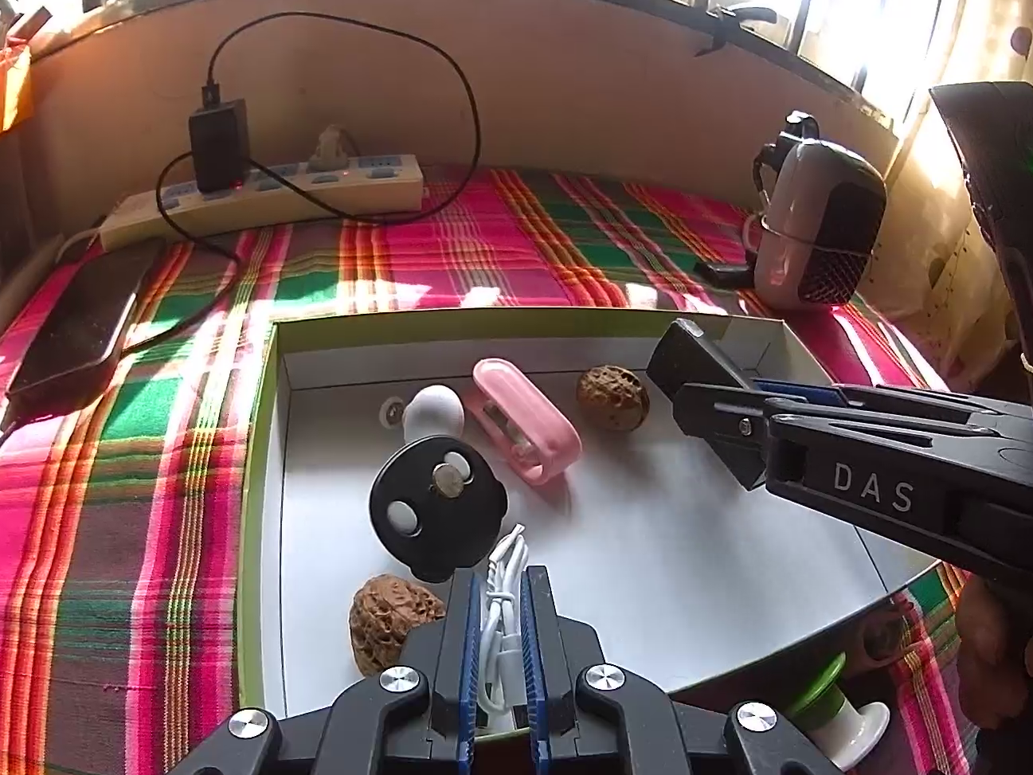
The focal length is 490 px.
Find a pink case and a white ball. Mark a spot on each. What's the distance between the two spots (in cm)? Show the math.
Pink case: pixel (529, 422), depth: about 16.4 cm
White ball: pixel (436, 410), depth: about 16.1 cm
Offset in the image plane: about 3.1 cm
Depth offset = 16.4 - 16.1 = 0.3 cm
Total distance = sqrt(offset in the image plane^2 + depth offset^2) = sqrt(3.1^2 + 0.3^2) = 3.1 cm
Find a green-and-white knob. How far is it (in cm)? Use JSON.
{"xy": [836, 714], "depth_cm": 10.5}
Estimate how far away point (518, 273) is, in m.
0.276
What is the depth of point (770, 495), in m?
0.187
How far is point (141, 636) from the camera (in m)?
0.119
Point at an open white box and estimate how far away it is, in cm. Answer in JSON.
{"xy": [694, 552], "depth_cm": 16.6}
